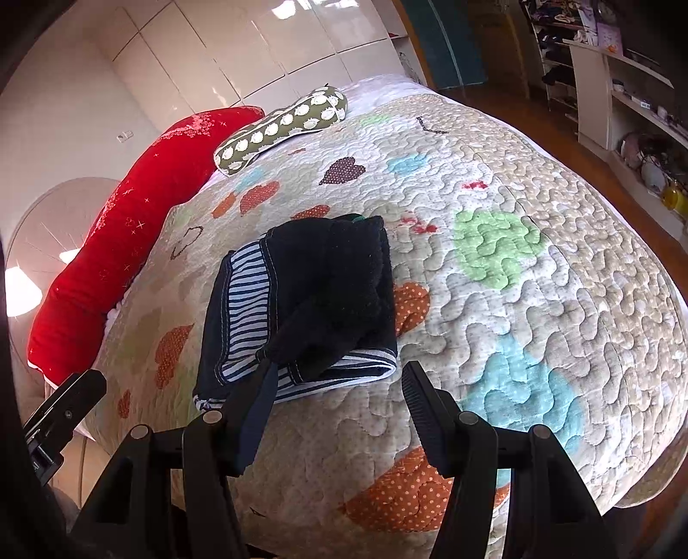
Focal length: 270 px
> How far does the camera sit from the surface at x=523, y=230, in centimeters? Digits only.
18
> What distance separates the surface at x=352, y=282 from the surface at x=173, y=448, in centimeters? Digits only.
13
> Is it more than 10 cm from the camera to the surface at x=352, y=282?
yes
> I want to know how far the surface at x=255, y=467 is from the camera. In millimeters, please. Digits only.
157
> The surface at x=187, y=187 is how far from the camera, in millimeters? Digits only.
744
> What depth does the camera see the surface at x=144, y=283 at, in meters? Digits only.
0.48
